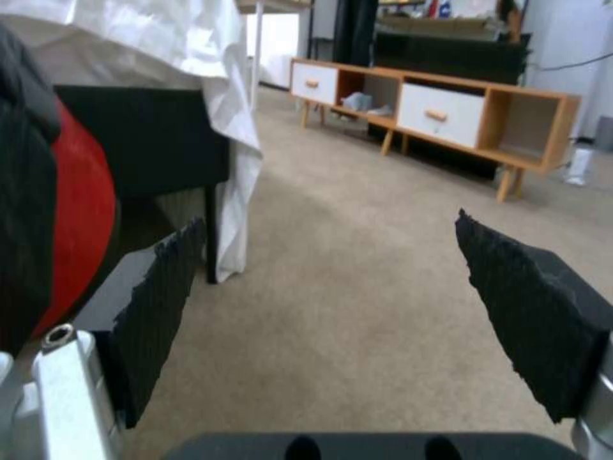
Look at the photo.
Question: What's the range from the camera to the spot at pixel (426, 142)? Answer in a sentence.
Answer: Measured from the camera, the spot at pixel (426, 142) is 2.019 metres away.

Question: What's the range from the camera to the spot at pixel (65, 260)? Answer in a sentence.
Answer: Measured from the camera, the spot at pixel (65, 260) is 0.283 metres away.

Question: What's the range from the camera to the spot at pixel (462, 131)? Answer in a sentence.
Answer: Measured from the camera, the spot at pixel (462, 131) is 1.515 metres away.

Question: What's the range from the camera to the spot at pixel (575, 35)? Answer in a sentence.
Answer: Measured from the camera, the spot at pixel (575, 35) is 3.263 metres away.

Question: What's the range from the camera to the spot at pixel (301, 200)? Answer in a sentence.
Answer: Measured from the camera, the spot at pixel (301, 200) is 1.201 metres away.

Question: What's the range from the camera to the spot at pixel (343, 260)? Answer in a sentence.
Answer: Measured from the camera, the spot at pixel (343, 260) is 0.870 metres away.

